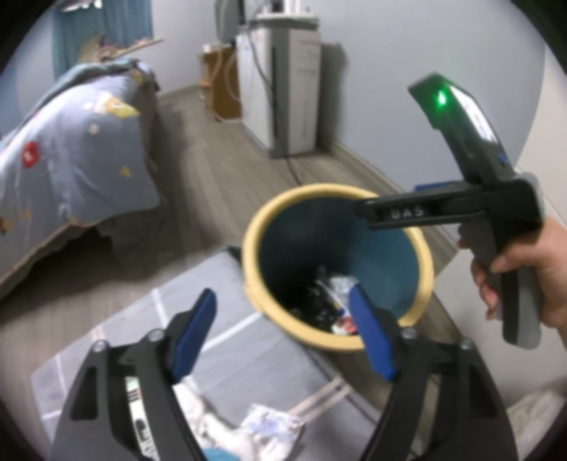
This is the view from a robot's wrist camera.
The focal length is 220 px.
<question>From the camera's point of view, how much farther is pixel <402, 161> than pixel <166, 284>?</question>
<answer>343 mm</answer>
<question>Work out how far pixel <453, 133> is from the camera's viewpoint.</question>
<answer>93 mm</answer>
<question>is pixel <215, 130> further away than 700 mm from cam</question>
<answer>Yes</answer>
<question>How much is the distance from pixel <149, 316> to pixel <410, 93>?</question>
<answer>362 mm</answer>
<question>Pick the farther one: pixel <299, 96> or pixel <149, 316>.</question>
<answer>Pixel <299, 96></answer>
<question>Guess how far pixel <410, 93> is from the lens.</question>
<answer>110 mm</answer>
